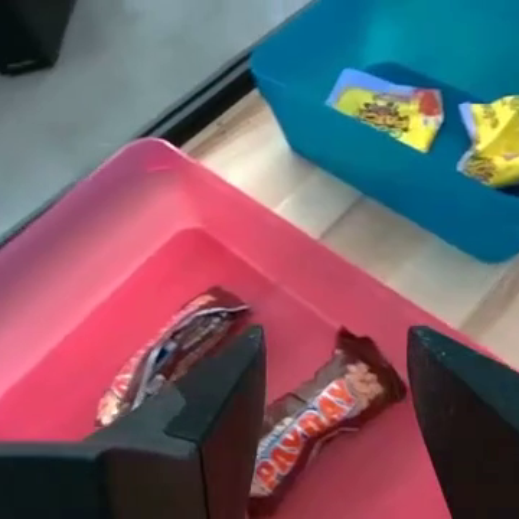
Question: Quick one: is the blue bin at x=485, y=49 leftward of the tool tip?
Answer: no

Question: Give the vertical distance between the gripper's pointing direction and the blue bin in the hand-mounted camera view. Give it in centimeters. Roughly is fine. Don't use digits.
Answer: up eight centimetres

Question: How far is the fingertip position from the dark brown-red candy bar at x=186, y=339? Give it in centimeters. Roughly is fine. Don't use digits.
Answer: fourteen centimetres

